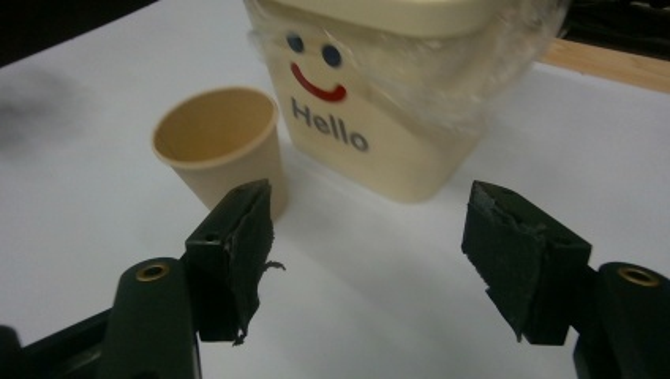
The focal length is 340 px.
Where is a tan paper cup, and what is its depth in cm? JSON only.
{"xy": [215, 135], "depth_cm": 23.8}
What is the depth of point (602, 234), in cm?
22.1
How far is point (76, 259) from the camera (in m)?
0.247
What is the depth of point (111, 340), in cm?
5.2
